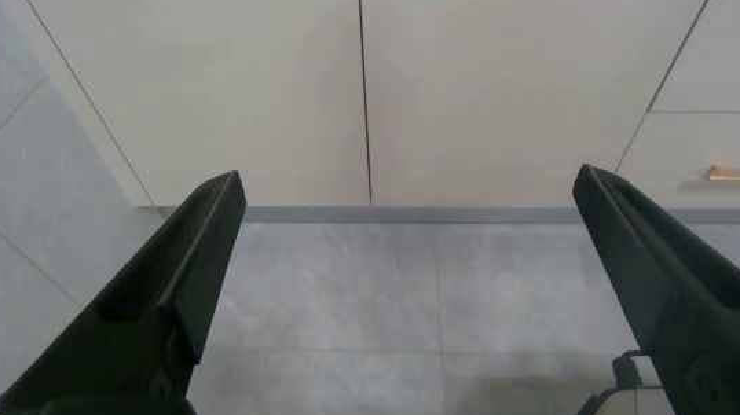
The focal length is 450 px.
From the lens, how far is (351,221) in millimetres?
928

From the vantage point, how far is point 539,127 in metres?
0.650

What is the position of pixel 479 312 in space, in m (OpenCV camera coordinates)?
(0.198, 0.188, 0.790)

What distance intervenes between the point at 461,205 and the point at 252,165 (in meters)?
0.371

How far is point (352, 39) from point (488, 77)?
18.8 centimetres

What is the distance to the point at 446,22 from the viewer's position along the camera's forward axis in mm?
529

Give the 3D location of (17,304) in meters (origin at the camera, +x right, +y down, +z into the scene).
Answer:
(-0.452, 0.124, 0.571)

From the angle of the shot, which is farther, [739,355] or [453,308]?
[453,308]

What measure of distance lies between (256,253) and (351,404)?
1.156 ft

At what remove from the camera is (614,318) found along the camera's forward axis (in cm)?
77.3

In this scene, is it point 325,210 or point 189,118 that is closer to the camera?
point 189,118

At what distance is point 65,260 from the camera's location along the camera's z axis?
2.152 ft

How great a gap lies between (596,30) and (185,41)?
51.3 cm

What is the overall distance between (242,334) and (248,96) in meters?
0.413

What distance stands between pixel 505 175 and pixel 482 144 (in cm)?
8.4

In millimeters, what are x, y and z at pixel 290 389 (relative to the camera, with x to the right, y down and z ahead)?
(-126, 294, 718)

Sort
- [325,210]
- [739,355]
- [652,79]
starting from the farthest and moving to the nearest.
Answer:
[325,210]
[652,79]
[739,355]

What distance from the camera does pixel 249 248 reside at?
0.903 metres

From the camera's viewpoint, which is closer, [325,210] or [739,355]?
[739,355]

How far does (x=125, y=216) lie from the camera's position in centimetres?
80.2

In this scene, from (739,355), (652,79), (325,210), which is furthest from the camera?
(325,210)

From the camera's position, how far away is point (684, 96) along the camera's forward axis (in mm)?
596

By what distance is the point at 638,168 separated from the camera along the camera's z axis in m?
0.707
